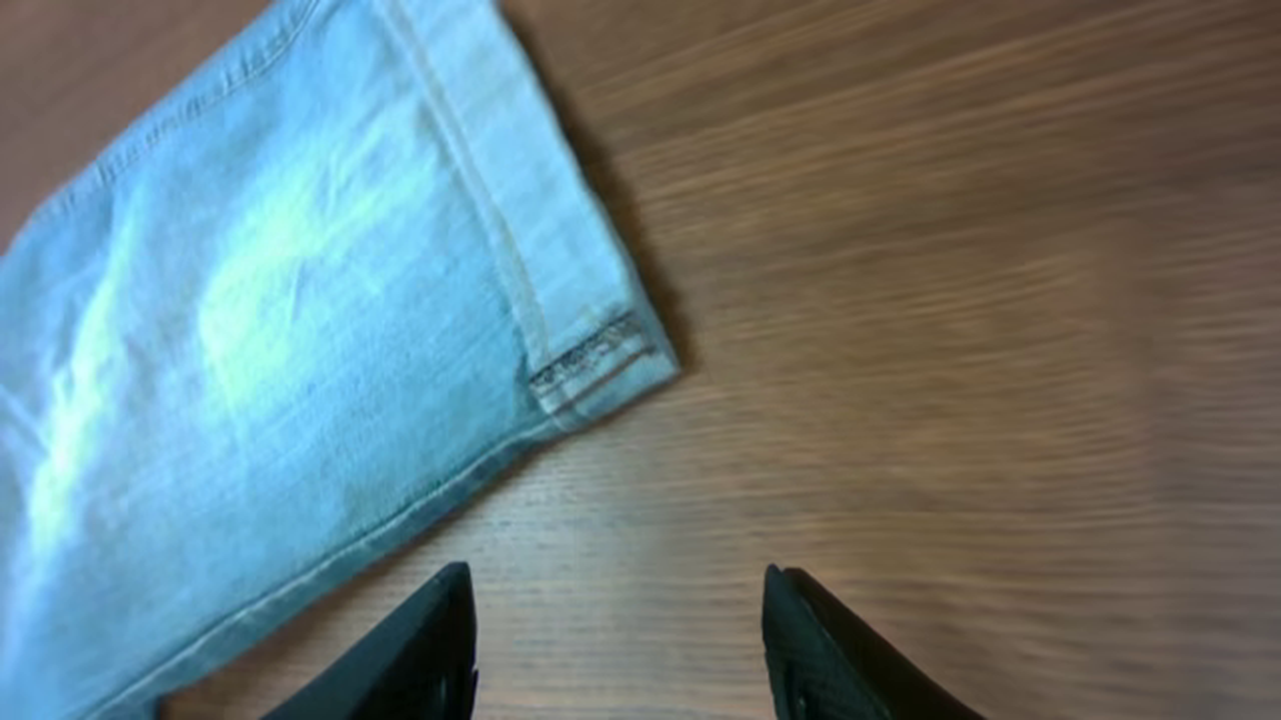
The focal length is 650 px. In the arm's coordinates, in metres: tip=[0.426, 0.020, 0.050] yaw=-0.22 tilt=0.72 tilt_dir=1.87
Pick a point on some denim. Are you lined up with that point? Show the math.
Denim: at (327, 311)
Going straight down, the gripper lands at: (742, 553)
Offset right in the picture: about -0.143 m
Offset up in the picture: about 0.073 m
Picture right, in the arm's axes = (cos(yaw), sin(yaw)) = (cos(-0.22), sin(-0.22)) = (0.976, -0.218)
Picture up, in the arm's axes = (-sin(yaw), cos(yaw)) = (0.218, 0.976)
Move = offset right * picture right + offset up * picture up = -0.143 * (0.976, -0.218) + 0.073 * (0.218, 0.976) = (-0.124, 0.102) m
New position = tip + move = (0.426, 0.020) + (-0.124, 0.102) = (0.302, 0.122) m
Length of the move = sqrt((-0.124)^2 + 0.102^2) = 0.161 m
Lined up (within 0.02 m)? 0.161 >= 0.02, so no
